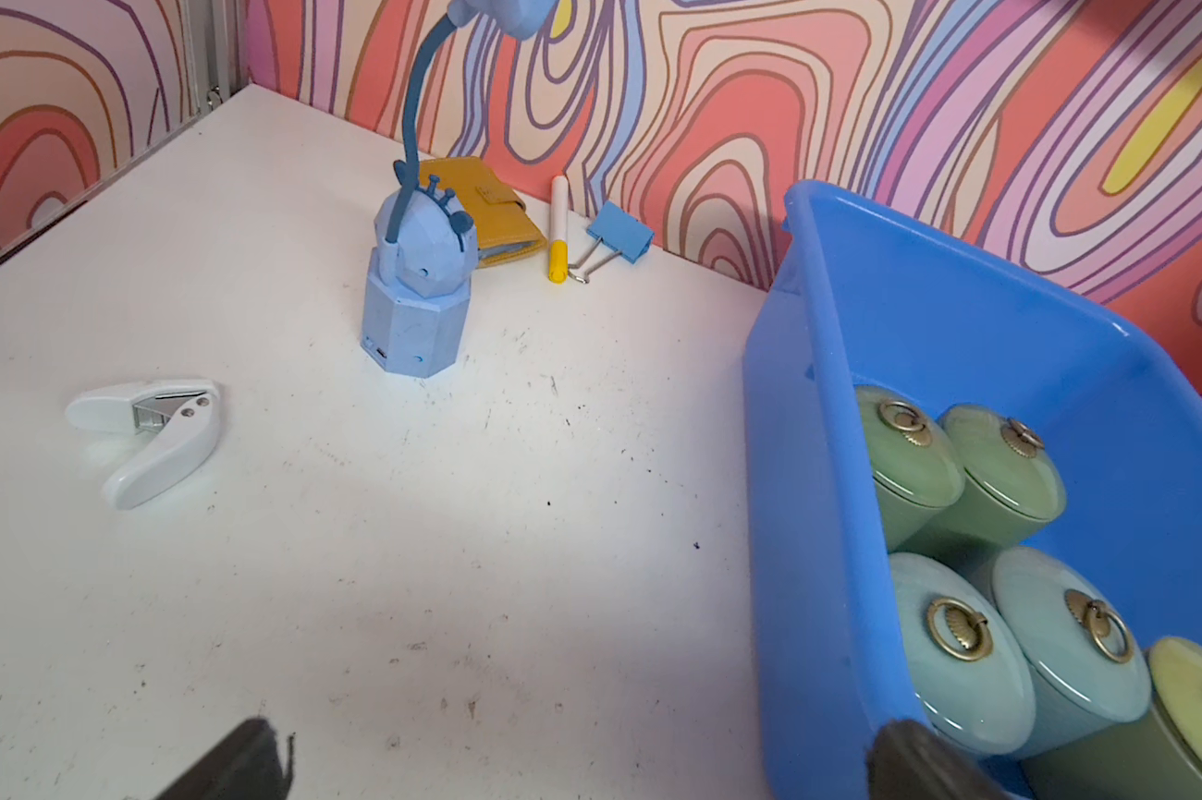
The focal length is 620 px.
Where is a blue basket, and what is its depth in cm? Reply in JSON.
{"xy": [895, 308], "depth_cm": 48.4}
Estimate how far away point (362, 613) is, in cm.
28.2
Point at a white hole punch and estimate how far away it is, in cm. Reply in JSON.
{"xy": [174, 407], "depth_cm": 29.6}
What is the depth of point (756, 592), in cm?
34.8
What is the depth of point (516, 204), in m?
0.502
